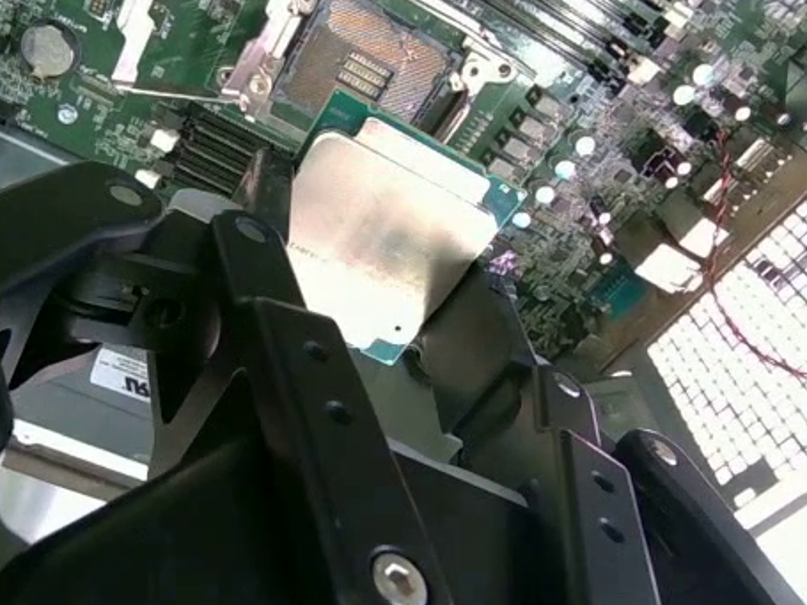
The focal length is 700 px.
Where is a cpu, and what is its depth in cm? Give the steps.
Location: (389, 231)
Edge pixels: (293, 186), (458, 281)
Size in pixels = √((458 − 293)² + (281 − 186)²) = 190 px
True size ≈ 4.1 cm
Depth = focal length × true size ÷ size in pixels = 700 × 4.1 ÷ 190 = 15.1 cm
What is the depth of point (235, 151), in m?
0.296
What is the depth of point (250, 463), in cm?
7.5
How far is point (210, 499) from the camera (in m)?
0.069
